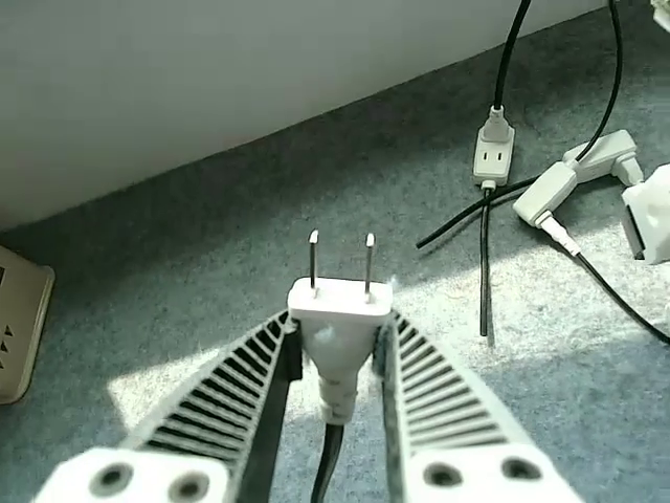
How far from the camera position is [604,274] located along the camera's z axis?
1.149 feet

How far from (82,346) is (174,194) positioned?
177 millimetres

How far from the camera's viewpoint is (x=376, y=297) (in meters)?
0.125

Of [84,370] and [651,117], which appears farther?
[84,370]

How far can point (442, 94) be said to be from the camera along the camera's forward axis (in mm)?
460

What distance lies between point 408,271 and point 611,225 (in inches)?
6.20

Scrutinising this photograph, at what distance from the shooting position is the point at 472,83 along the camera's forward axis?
0.454 m

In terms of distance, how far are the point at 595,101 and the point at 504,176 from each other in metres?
0.113

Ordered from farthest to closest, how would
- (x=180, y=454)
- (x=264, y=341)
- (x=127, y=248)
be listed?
(x=127, y=248) > (x=264, y=341) > (x=180, y=454)

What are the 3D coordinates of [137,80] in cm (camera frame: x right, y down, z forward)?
(-17.4, -15.1, 41.8)

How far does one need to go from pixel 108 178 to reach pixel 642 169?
0.509m

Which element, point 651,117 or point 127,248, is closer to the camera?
point 651,117

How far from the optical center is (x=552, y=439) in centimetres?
31.7

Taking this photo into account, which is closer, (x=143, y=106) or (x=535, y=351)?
(x=535, y=351)

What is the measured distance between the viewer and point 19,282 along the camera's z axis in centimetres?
46.4

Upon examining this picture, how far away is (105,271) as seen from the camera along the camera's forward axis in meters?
0.495

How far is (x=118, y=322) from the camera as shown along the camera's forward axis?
463 millimetres

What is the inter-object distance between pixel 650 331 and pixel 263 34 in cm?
37.5

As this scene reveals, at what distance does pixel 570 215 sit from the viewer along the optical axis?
376mm

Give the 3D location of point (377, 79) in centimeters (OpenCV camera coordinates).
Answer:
(4.1, -17.2, 47.2)

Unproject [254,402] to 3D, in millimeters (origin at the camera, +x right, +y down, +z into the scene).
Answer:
(-16, 30, 95)

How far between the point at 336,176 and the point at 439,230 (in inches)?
4.70

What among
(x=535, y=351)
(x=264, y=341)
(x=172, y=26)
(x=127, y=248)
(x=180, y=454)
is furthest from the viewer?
(x=127, y=248)
